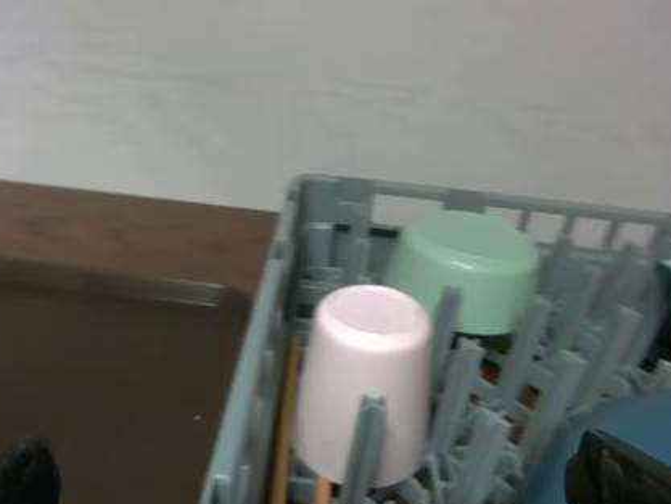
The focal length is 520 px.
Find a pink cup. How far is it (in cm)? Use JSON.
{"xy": [367, 356], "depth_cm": 23.7}
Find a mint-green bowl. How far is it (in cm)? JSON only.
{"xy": [461, 248], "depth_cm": 35.3}
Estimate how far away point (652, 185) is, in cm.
57.3
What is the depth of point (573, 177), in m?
0.577
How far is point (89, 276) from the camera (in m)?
0.447
